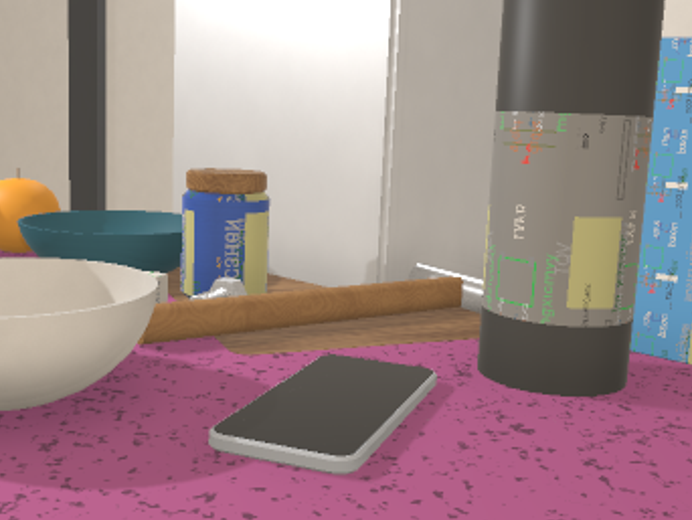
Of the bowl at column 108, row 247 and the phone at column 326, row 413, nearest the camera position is the phone.
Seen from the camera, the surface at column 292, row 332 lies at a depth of 59.5 cm.
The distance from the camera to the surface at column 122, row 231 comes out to 83.8 cm.
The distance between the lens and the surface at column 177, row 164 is 88.4 cm.
